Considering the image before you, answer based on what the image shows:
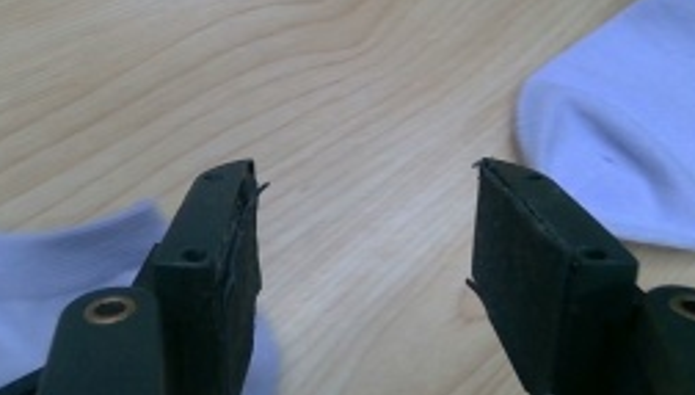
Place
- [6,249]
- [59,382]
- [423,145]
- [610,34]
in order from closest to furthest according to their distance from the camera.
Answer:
[59,382] → [6,249] → [423,145] → [610,34]

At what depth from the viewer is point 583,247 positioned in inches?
3.00

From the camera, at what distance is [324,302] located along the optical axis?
0.554 feet

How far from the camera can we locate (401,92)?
209 mm

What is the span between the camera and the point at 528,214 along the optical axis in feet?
0.281

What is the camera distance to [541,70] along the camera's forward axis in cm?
22.0

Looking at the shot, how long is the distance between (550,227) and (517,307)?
0.047ft

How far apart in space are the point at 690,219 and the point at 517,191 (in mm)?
133

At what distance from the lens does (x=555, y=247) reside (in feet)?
0.254

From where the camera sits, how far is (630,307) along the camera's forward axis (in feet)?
0.244

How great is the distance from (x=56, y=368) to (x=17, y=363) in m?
0.100

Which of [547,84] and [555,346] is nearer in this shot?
[555,346]

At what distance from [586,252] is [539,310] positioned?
11mm

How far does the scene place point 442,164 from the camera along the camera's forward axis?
19.7cm

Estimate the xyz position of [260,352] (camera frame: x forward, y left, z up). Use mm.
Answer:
(157, 23, -40)

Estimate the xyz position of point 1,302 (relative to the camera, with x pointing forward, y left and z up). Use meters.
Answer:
(0.148, 0.088, -0.027)

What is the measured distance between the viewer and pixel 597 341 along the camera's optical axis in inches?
3.01

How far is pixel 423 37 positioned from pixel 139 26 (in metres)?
0.103

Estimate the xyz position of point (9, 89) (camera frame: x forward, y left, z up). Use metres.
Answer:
(0.186, 0.110, 0.035)

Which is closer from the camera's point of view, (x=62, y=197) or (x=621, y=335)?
(x=621, y=335)

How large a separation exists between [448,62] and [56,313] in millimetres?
152

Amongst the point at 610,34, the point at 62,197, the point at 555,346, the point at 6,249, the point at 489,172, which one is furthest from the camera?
the point at 610,34

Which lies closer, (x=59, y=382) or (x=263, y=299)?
(x=59, y=382)
